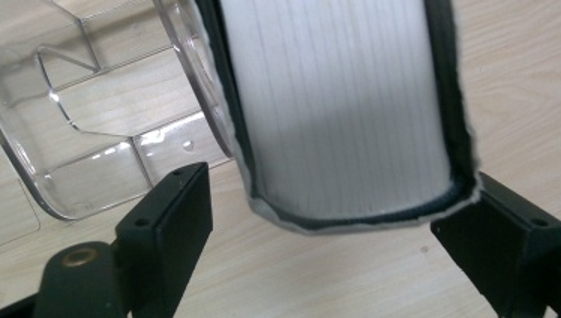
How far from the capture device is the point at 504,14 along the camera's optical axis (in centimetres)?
26.8

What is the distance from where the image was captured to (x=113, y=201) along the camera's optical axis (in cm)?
26.3

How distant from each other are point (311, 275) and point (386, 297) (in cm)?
7.0

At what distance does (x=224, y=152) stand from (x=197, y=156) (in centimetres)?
2.2

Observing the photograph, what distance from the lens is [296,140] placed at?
0.258ft

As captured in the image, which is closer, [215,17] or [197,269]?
[215,17]

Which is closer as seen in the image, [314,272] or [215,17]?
[215,17]

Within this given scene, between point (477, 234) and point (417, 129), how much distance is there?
0.031 meters

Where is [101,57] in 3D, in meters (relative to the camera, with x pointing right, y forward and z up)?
(-0.139, 0.256, 0.078)

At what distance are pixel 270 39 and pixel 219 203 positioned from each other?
20.9 cm

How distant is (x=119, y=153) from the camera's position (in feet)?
0.857

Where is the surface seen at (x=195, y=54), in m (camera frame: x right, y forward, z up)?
(-0.066, 0.256, 0.081)

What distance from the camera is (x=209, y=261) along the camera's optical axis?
27.1 cm

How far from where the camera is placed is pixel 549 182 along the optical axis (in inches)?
11.06

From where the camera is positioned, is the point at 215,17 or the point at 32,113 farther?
the point at 32,113

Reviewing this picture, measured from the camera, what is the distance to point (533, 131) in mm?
277

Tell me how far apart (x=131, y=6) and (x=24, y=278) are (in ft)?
0.757

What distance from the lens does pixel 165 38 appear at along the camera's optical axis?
0.842ft

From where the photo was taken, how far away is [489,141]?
27.6cm

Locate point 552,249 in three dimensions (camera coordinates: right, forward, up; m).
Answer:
(0.056, 0.065, -0.019)

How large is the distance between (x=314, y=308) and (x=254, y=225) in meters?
0.089
